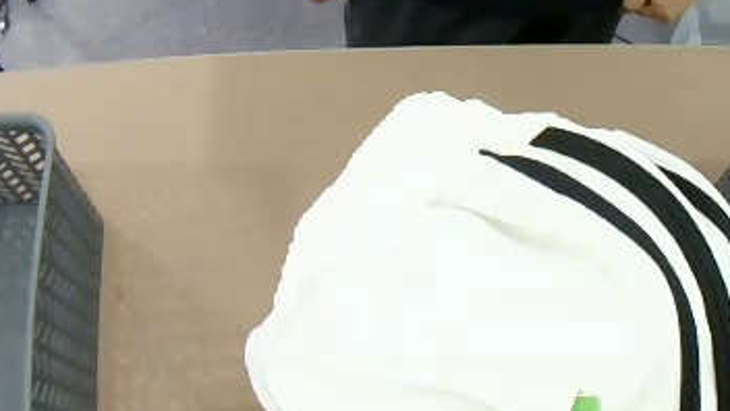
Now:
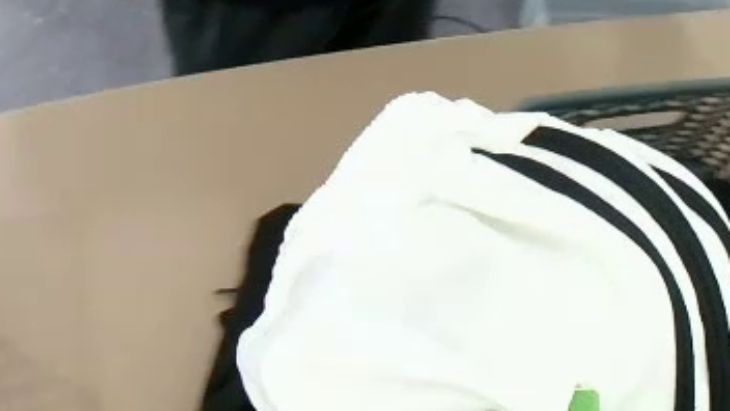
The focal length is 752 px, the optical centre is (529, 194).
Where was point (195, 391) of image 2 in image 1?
hidden
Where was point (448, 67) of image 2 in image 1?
[667, 74]
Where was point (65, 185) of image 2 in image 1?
[270, 137]
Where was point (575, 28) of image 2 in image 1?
out of view
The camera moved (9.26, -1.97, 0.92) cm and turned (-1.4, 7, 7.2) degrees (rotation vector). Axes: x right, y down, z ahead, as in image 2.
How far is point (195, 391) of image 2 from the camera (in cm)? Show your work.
Match in image 1: hidden, so can't triangulate
Estimated depth ≈ 47.4 cm
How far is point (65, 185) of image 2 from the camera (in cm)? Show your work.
Match in image 1: (270, 137)
Lens distortion: too large to triangulate
Estimated depth ≈ 49.9 cm
